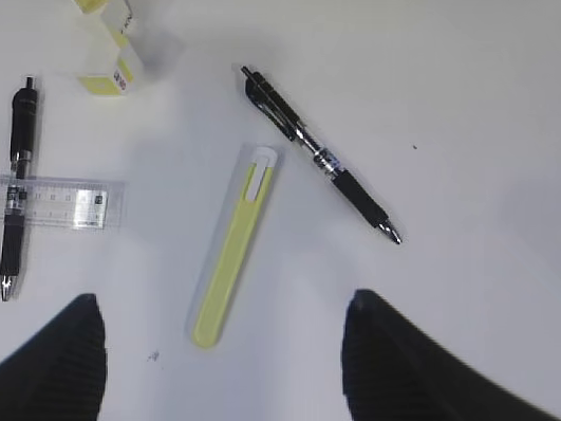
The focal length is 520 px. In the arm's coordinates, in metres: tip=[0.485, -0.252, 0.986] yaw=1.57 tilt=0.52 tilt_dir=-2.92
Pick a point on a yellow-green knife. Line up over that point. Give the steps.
Yellow-green knife: at (234, 243)
Where the gripper would land: (254, 263)
Error right in the image ≈ -0.013 m
Error up in the image ≈ 0.012 m
Image right, in the arm's axes = (cos(yaw), sin(yaw)) = (cos(1.57), sin(1.57)) = (0.001, 1.000)
Image up, in the arm's axes = (-sin(yaw), cos(yaw)) = (-1.000, 0.001)
Move = error right × image right + error up × image up = -0.013 × (0.001, 1.000) + 0.012 × (-1.000, 0.001) = (-0.012, -0.013) m
Goal = tip + move = (0.485, -0.252) + (-0.012, -0.013) = (0.473, -0.265) m
Distance to move = √((-0.012)² + (-0.013)²) = 0.018 m
Lined up to begin with (within 0.02 m)? 0.018 < 0.02, so yes
